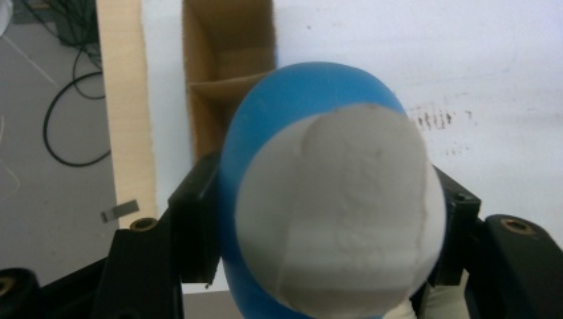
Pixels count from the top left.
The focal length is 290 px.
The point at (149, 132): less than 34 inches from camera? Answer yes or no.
Yes.

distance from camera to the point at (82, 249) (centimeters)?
118.8 centimeters.

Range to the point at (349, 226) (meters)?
0.060 meters.

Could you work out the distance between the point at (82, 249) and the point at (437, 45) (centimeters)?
141.3 centimeters.

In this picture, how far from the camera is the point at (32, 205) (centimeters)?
119.9 centimeters.

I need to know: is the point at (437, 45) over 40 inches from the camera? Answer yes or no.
No.

